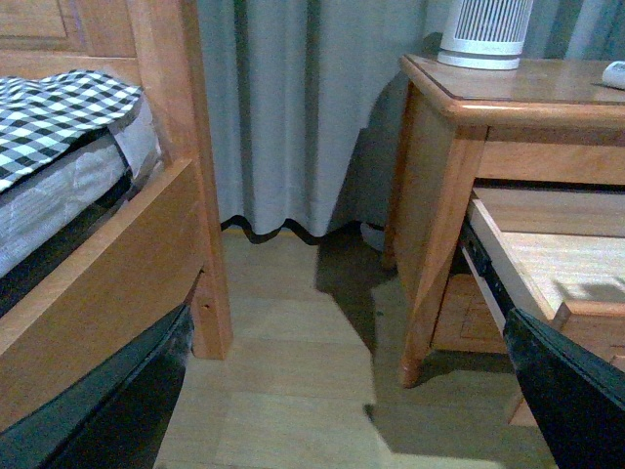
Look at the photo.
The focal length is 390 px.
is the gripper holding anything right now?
No, the gripper is open with nothing between its fingers.

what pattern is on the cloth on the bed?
dark and white checks

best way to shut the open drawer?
Push the middle of its front panel straight in, slowly, so it doesn't jam.

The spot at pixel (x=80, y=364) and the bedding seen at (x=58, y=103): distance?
roughly 9.9 inches

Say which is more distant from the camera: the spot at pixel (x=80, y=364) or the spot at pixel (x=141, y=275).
the spot at pixel (x=141, y=275)

